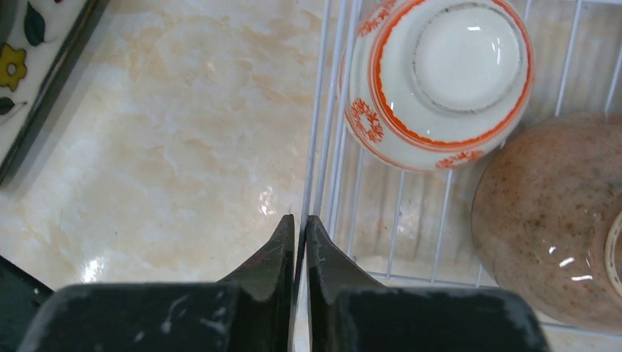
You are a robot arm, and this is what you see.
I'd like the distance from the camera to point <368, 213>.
0.240 meters.
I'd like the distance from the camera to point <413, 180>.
0.235 meters.
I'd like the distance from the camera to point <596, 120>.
0.161 meters.
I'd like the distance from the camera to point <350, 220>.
0.242 meters.
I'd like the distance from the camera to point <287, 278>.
0.078 meters.
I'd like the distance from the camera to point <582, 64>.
0.216 meters.
